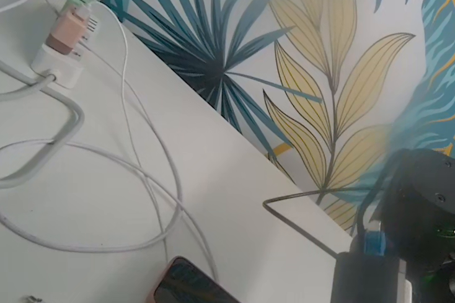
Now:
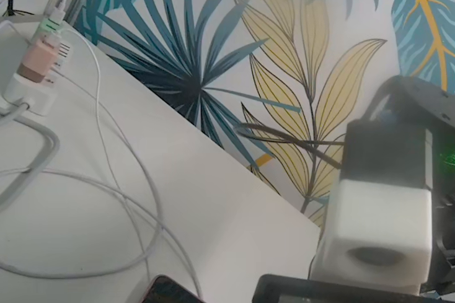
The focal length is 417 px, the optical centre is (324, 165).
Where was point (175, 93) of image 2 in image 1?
[198, 76]
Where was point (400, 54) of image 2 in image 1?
[427, 50]
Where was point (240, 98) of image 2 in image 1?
[262, 84]
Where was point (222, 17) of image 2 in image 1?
[249, 2]
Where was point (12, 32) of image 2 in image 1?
[42, 2]
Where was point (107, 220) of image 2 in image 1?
[128, 197]
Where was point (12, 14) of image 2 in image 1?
out of view
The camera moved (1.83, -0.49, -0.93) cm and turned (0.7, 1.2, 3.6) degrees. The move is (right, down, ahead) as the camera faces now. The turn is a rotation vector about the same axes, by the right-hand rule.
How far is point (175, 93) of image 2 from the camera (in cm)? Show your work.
Match in image 1: (198, 76)
Lens distortion: small, but non-square pixels can throw off triangulation
Estimated depth ≈ 81.8 cm
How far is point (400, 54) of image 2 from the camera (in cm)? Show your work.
Match in image 1: (427, 50)
Lens distortion: small, but non-square pixels can throw off triangulation
Estimated depth ≈ 76.2 cm
